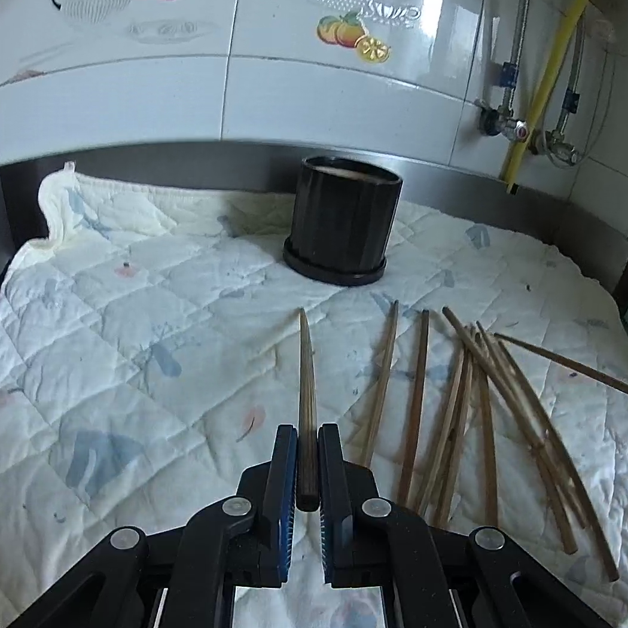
Ranking the wooden chopstick at pixel (x=394, y=310) and the white quilted cloth at pixel (x=128, y=372) by depth, the farther comes out as the wooden chopstick.
The span of the black round holder at pixel (x=344, y=207) from edge to edge is 0.10 m.
The black round holder at pixel (x=344, y=207) lies at roughly 0.33 m from the camera.
